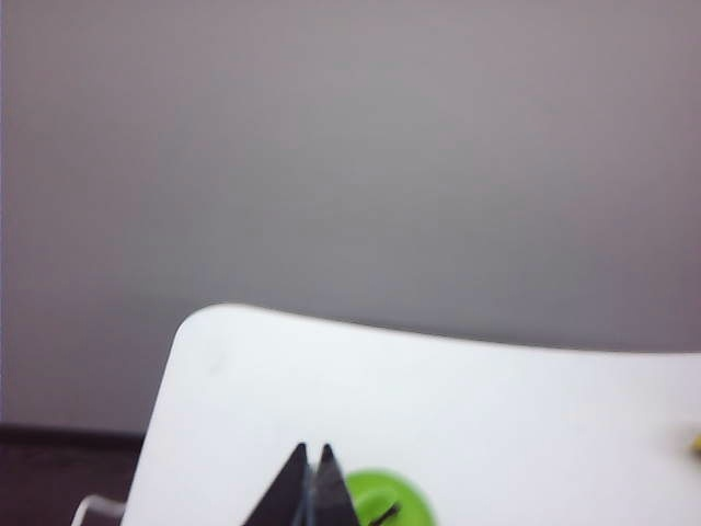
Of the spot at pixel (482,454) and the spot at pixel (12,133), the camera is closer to the spot at pixel (482,454).
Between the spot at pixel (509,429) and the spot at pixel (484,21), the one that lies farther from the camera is the spot at pixel (484,21).
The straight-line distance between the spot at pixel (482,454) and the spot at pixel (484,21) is 21.1 inches.
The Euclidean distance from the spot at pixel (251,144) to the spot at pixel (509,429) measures 20.4 inches.
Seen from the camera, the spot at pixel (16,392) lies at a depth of 37.9 inches.
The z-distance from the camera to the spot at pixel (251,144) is 28.5 inches.
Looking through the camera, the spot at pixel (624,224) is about 33.9 inches away.
